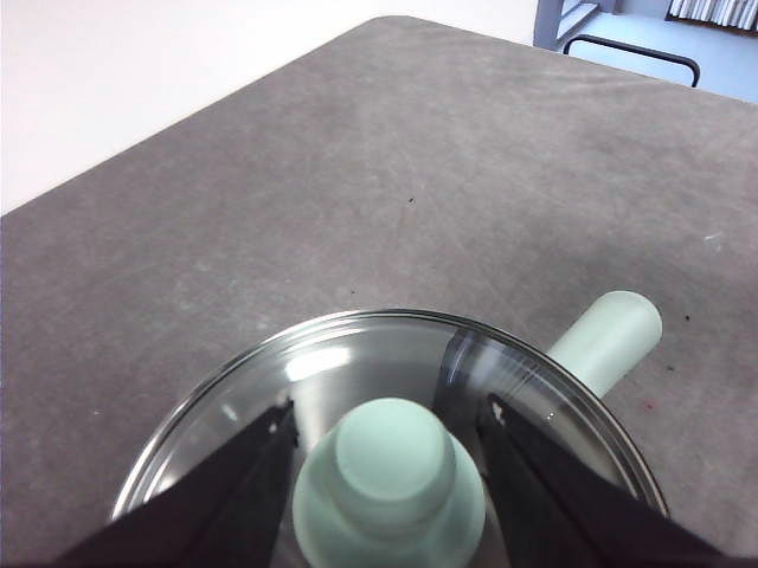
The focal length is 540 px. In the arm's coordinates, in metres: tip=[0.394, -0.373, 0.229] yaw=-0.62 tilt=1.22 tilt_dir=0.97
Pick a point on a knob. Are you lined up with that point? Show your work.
Knob: at (390, 488)
Going straight down, the gripper lands at: (394, 431)
Gap right in the picture ≈ -0.002 m
Gap up in the picture ≈ -0.013 m
Picture right, in the arm's axes = (cos(yaw), sin(yaw)) = (cos(-0.62), sin(-0.62)) = (0.814, -0.581)
Picture up, in the arm's axes = (-sin(yaw), cos(yaw)) = (0.581, 0.814)
Move = gap right · picture right + gap up · picture up = -0.002 · (0.814, -0.581) + (-0.013) · (0.581, 0.814) = (-0.009, -0.009) m
Goal = tip + move = (0.394, -0.373) + (-0.009, -0.009) = (0.385, -0.382) m
Length of the move = √((-0.009)² + (-0.009)²) = 0.013 m
Lined up (within 0.02 m)? 0.013 < 0.02, so yes
